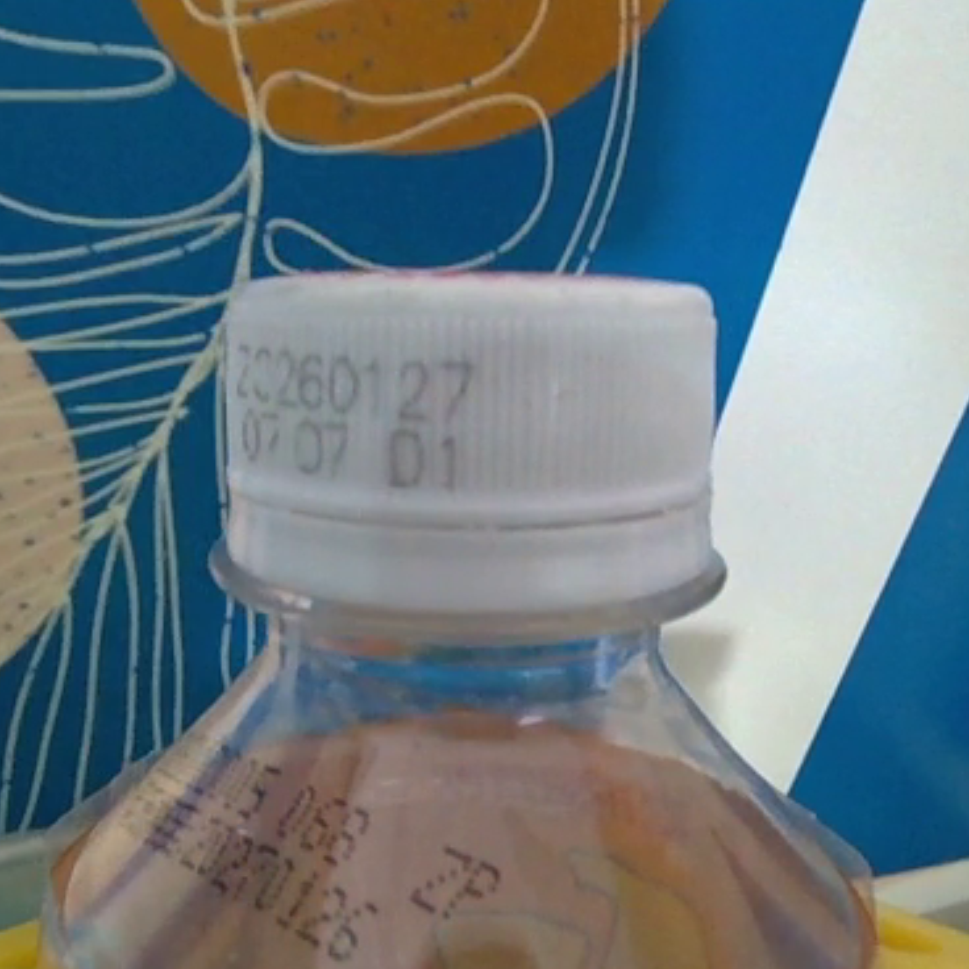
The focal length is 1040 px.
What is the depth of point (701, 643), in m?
0.43
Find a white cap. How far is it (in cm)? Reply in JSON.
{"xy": [456, 446], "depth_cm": 7.2}
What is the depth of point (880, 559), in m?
0.45
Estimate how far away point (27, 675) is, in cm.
31.3
